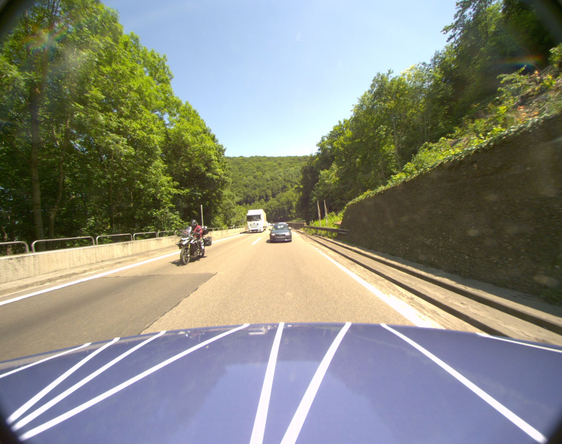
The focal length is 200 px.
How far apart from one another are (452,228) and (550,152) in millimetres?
1988

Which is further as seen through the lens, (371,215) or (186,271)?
(371,215)

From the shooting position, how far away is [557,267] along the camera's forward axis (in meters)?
2.85

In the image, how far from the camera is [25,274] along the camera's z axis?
5926 mm

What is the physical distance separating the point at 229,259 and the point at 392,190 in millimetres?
7677

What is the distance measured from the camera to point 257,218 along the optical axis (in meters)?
34.9

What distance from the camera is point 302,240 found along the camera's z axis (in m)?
16.9

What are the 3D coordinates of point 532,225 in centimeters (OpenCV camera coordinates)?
(411, 2, 323)

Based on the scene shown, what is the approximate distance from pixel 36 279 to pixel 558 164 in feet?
41.8

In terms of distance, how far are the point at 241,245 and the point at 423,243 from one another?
11.7 meters

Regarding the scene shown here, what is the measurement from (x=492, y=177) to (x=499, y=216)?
908 millimetres

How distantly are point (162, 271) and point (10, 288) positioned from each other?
3.61 meters

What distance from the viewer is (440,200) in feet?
17.5

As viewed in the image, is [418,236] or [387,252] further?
[387,252]

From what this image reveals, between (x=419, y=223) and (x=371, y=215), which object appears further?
(x=371, y=215)

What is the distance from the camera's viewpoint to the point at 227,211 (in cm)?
4811

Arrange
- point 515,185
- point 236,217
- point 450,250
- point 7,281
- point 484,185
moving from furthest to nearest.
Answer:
point 236,217 > point 7,281 > point 450,250 > point 484,185 > point 515,185

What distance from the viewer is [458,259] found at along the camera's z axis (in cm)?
438

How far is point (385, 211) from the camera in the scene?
8052 mm

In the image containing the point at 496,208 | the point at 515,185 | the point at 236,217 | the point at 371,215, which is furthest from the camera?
the point at 236,217

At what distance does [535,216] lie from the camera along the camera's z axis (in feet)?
10.7

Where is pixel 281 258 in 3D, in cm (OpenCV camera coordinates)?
(-4, 160, 918)

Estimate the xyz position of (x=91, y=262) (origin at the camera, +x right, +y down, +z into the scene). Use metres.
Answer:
(-7.68, 1.56, 7.97)
